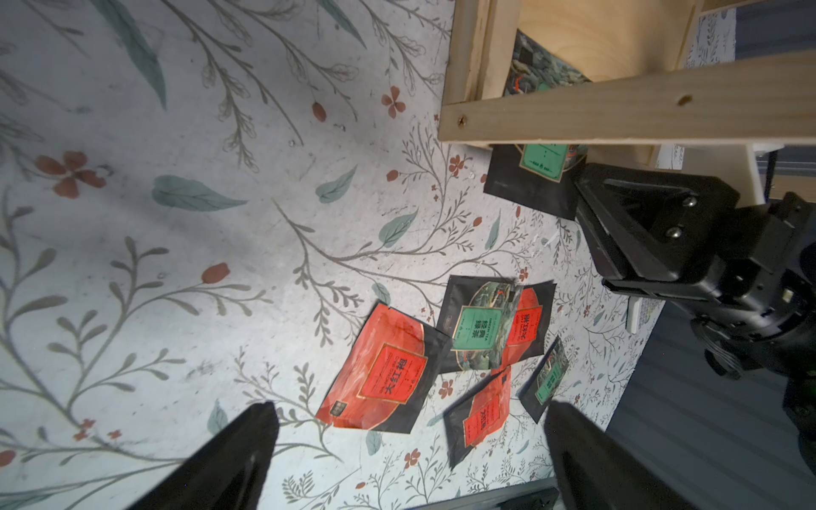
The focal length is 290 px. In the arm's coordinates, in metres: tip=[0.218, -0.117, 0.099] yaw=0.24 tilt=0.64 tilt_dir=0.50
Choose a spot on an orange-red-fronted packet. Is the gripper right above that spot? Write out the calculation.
Orange-red-fronted packet: pixel (383, 383)
Going straight down, the gripper lands at: (319, 308)
Gap right in the picture ≈ 0.038 m
Gap up in the picture ≈ -0.066 m
Picture right, in the arm's axes = (cos(yaw), sin(yaw)) = (cos(0.24), sin(0.24)) = (0.971, 0.238)
Picture up, in the arm's axes = (-sin(yaw), cos(yaw)) = (-0.238, 0.971)
Move = gap right × picture right + gap up × picture up = 0.038 × (0.971, 0.238) + (-0.066) × (-0.238, 0.971) = (0.053, -0.055) m
Target = tip + move = (0.218, -0.117) + (0.053, -0.055) = (0.271, -0.172) m
Distance to move = √(0.053² + (-0.055)²) = 0.076 m
Lined up (within 0.02 m)? 0.076 ≥ 0.02, so no
